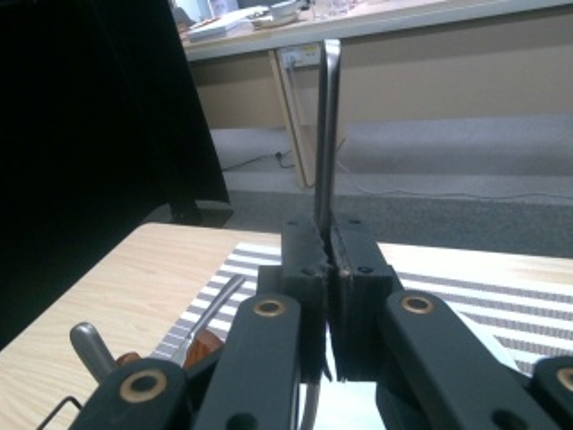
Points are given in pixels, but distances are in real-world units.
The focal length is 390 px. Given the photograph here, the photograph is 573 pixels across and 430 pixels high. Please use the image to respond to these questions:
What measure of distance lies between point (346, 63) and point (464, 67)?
427 millimetres

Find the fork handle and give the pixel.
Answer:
(326, 126)

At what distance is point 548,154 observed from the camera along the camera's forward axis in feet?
5.74

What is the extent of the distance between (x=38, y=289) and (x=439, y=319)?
1.52 m

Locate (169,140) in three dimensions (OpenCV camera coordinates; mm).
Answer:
(-488, -309, 1614)

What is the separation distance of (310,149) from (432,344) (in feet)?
6.21

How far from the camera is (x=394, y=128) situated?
2.35 m

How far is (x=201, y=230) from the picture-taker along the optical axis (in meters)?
0.65

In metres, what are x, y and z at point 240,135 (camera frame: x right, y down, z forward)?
(-0.322, -0.561, 2.743)

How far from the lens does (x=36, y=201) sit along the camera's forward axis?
50.42 inches

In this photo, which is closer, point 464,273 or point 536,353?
point 536,353

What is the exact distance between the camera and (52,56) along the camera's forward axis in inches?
50.79

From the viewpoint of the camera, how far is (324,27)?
1449mm

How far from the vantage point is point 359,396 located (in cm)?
34.3

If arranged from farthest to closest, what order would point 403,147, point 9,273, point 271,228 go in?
point 403,147, point 271,228, point 9,273

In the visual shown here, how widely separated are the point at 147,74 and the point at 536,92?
1395mm

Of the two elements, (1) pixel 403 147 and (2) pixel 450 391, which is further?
(1) pixel 403 147

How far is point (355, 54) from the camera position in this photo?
4.861 ft
